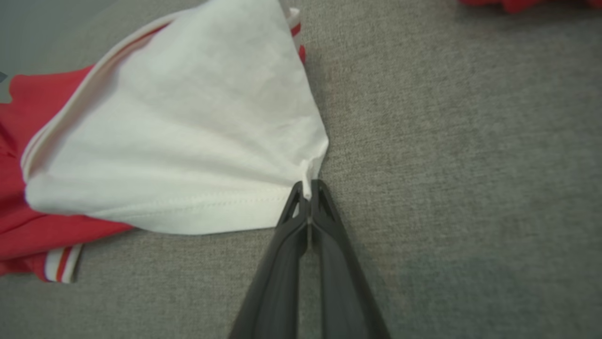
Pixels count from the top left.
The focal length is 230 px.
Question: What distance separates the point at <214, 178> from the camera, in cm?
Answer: It's roughly 10.7 cm from the lens.

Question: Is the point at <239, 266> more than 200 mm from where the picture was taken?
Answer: No.

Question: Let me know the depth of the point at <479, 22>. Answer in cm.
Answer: Maybe 9.4 cm.

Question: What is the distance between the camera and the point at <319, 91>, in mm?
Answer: The camera is 109 mm from the point at <319, 91>.

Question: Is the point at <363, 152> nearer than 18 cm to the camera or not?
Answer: Yes.

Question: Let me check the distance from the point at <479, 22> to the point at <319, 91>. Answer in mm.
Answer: Around 73 mm.

